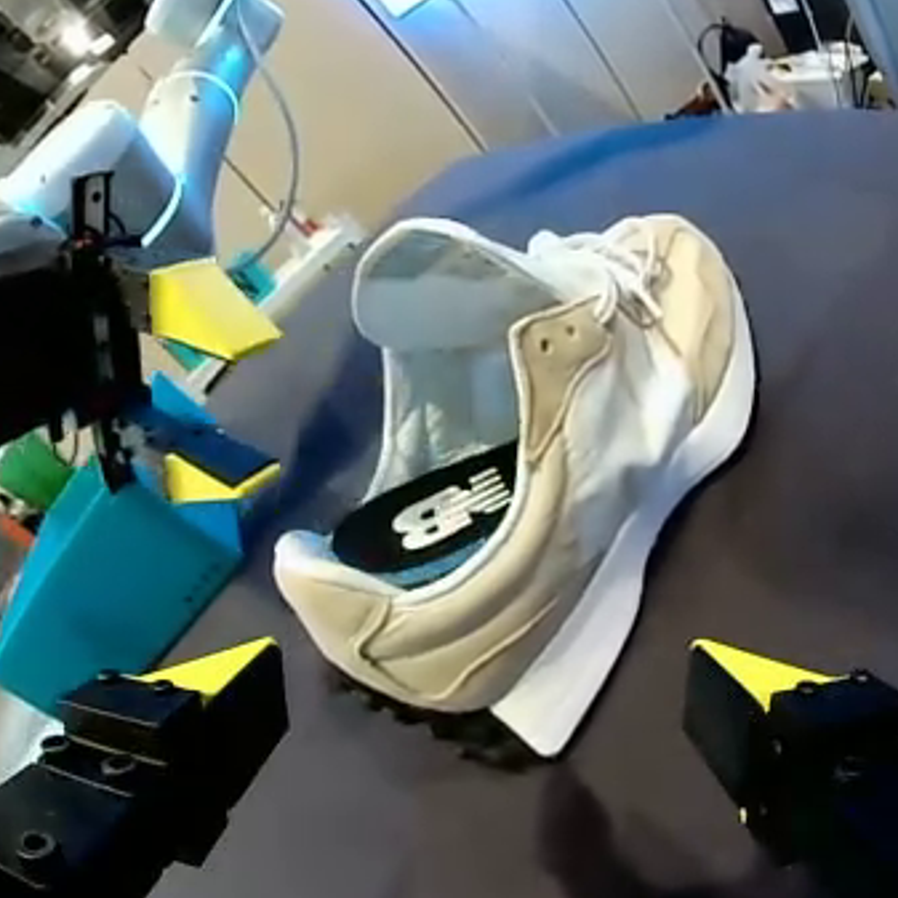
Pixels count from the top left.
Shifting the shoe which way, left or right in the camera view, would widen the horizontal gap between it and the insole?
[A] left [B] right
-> [B]
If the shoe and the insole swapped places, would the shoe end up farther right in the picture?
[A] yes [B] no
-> [B]
